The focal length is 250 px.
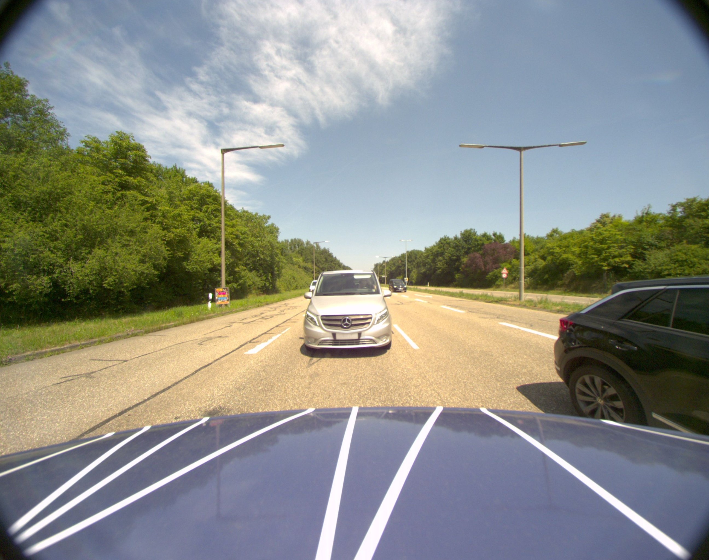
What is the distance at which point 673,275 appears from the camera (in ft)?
62.6

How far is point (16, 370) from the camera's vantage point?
500cm

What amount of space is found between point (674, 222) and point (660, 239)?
3.19m

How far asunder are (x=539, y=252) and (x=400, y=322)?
131 ft

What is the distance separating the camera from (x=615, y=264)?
886 inches

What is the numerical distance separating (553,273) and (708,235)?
41.4 ft

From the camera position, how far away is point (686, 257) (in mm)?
19031

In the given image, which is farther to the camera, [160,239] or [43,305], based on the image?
[160,239]

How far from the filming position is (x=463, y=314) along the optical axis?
38.0 ft

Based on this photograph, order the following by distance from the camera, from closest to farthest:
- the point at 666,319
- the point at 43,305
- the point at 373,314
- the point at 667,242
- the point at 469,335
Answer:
1. the point at 666,319
2. the point at 373,314
3. the point at 469,335
4. the point at 43,305
5. the point at 667,242

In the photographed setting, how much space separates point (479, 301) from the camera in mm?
17096

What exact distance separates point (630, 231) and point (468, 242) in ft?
108

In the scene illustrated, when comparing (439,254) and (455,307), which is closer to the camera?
(455,307)

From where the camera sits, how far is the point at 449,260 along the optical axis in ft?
188

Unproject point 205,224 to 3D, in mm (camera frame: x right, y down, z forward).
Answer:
(-11393, -4419, 18823)

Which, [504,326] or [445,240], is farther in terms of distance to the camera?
[445,240]

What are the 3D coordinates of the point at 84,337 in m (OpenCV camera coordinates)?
(-7.66, 1.55, 7.03)

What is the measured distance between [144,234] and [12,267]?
4.74 meters

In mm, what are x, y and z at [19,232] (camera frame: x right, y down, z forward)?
(-10947, -1621, 8109)

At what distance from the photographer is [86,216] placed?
9067mm

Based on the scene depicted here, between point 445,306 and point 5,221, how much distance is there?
1908 cm

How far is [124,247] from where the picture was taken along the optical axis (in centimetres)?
1126

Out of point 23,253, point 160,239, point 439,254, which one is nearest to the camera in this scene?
point 23,253
